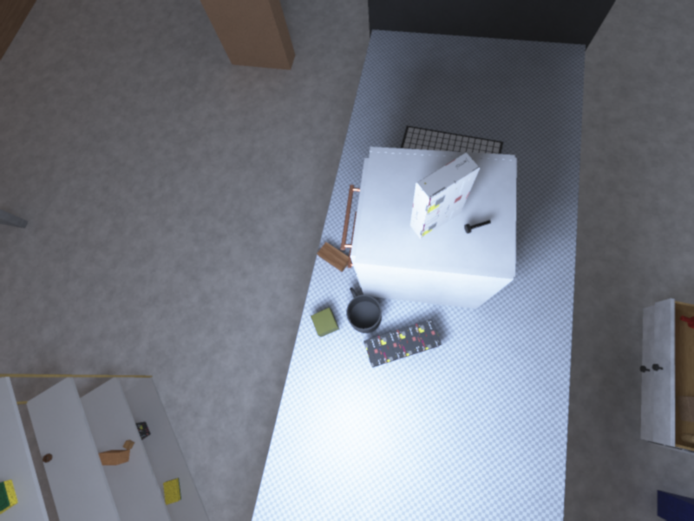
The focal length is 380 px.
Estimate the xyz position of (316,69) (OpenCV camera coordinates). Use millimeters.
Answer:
(-201, -1251, 2457)

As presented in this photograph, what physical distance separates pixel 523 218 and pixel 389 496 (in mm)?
820

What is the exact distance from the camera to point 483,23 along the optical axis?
1.237 metres

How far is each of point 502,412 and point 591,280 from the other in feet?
4.203

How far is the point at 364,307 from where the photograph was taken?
1050mm

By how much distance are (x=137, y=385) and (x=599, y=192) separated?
8.641 feet

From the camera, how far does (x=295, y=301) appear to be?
2.005m

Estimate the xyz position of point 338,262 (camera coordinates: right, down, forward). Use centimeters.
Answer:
(-2.4, 0.6, 107.3)

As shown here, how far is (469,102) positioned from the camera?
3.989 feet

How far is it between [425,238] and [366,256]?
12.5 centimetres

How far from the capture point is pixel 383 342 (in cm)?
95.7

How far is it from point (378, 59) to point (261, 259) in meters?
1.204

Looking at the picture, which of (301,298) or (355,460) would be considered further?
(301,298)

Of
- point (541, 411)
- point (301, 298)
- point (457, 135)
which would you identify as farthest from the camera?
point (301, 298)

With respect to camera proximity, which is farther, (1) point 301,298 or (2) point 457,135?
(1) point 301,298

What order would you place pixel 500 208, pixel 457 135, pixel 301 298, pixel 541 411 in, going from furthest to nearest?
1. pixel 301 298
2. pixel 457 135
3. pixel 541 411
4. pixel 500 208

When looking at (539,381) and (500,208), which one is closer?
(500,208)

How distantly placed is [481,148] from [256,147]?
1.572 metres

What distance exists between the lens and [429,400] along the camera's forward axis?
964 mm

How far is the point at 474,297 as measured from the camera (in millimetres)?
899

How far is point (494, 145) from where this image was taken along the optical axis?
114.6 cm

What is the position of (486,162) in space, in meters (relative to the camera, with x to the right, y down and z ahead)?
(0.295, -0.207, 0.796)

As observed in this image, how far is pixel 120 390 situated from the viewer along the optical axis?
1687 mm
